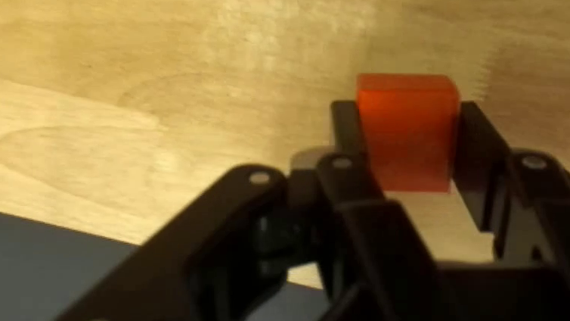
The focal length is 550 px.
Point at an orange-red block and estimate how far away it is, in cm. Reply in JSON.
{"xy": [406, 101], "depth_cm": 16.1}
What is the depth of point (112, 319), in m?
0.081
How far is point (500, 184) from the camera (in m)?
0.132
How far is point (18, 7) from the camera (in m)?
0.256
